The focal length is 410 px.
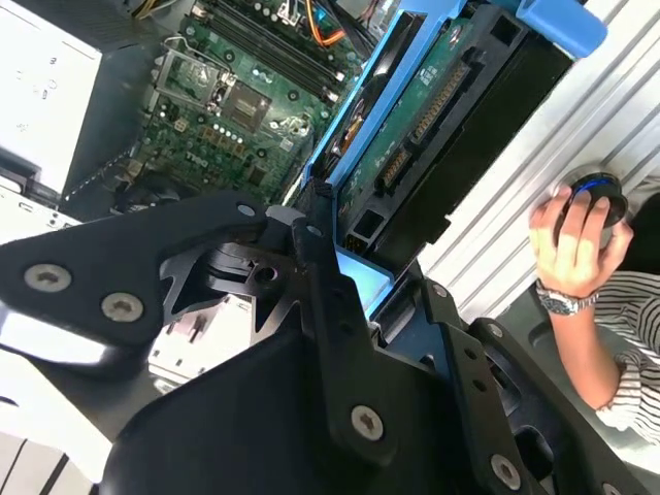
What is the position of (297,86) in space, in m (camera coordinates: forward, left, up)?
(0.427, 0.032, 0.167)

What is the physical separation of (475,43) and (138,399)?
11.0 cm

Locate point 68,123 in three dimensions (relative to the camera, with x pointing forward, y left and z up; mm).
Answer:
(312, 200, 94)

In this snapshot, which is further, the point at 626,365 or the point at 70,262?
the point at 626,365

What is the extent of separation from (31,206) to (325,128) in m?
0.287

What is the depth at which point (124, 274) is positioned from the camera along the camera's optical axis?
0.239 ft

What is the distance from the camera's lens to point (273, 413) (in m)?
0.066

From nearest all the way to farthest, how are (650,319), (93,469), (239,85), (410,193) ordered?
(93,469)
(410,193)
(239,85)
(650,319)

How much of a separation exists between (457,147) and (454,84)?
0.057 feet

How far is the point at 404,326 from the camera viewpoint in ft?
0.406

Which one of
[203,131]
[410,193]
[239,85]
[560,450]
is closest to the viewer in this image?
[560,450]

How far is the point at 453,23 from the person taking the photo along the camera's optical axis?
0.120m

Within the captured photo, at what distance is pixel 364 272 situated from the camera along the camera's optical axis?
13.1 cm

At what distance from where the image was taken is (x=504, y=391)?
0.345 feet

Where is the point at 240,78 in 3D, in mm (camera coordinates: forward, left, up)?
(425, 91, 174)

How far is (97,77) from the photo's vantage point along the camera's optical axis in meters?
0.298

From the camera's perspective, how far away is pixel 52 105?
30.5 centimetres

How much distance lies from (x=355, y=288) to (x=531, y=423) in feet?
0.173

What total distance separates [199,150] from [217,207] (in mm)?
393

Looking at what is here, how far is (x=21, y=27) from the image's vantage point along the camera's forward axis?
278mm

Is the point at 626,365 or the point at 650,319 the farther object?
the point at 650,319

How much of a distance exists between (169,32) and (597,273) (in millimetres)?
549

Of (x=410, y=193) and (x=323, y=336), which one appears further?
(x=410, y=193)
